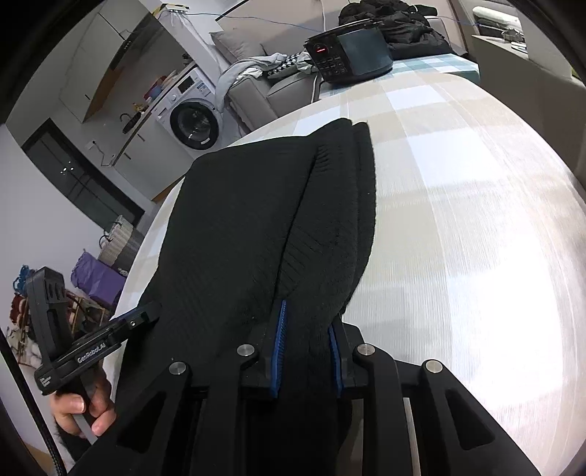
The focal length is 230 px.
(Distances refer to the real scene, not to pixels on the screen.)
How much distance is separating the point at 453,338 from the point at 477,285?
0.031 m

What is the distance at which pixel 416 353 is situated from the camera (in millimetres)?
94

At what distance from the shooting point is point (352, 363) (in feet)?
0.241

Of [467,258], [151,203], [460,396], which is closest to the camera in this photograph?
[460,396]

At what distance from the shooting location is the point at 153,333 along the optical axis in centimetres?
17.0

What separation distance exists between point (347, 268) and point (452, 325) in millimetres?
69

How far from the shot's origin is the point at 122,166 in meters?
2.136

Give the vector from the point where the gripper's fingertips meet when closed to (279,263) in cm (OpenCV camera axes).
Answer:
(-1.7, -2.9, 2.1)

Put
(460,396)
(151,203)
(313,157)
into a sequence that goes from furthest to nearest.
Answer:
(151,203) > (313,157) > (460,396)

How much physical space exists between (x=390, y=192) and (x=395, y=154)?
0.049m

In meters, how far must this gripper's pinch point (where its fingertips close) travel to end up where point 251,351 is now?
0.056

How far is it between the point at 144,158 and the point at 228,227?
9.304 feet

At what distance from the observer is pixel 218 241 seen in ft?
0.606

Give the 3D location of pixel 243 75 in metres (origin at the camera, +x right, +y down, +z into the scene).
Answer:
(-0.382, -1.132, 1.076)

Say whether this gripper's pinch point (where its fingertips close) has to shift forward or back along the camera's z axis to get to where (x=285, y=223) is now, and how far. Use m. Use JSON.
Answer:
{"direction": "forward", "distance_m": 0.037}

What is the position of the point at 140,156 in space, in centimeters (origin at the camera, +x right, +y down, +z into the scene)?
(-197.0, -115.9, 201.2)

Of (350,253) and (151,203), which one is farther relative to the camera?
(151,203)

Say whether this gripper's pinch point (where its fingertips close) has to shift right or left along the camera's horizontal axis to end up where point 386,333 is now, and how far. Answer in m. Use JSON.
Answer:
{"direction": "right", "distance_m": 0.044}

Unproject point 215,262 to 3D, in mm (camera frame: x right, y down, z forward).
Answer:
(-72, 9, 175)

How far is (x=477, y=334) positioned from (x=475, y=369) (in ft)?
0.059

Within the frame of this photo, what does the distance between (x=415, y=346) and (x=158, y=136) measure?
8.706 ft

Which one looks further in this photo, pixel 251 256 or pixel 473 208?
pixel 251 256

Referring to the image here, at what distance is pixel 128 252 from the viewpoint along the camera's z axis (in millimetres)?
1322

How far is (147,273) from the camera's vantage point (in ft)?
1.033

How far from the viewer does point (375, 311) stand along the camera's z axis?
0.119m

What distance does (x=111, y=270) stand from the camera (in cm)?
126.6
